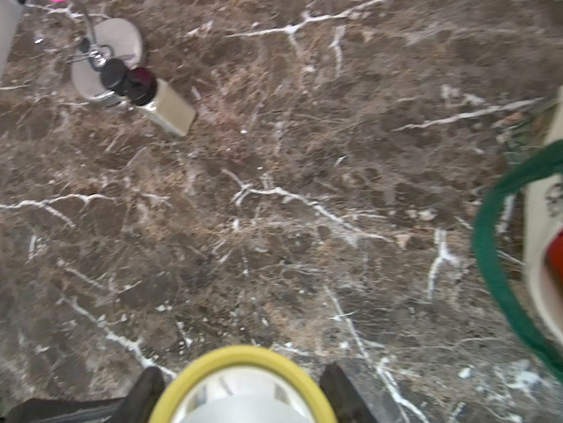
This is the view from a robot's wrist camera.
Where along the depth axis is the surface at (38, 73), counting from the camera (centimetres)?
From where the picture was taken, the surface at (38, 73) is about 56.4 cm away.
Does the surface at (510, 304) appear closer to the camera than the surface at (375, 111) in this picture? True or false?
True
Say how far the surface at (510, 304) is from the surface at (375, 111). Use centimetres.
The distance from the surface at (510, 304) to the surface at (375, 111) is 23.2 cm.
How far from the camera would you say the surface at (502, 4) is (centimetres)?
The distance from the camera to the surface at (502, 4) is 39.4 cm.
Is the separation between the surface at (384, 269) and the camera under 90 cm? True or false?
True
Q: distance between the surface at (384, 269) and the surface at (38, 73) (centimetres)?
The real-world distance between the surface at (384, 269) and the surface at (38, 73) is approximately 68.4 cm.
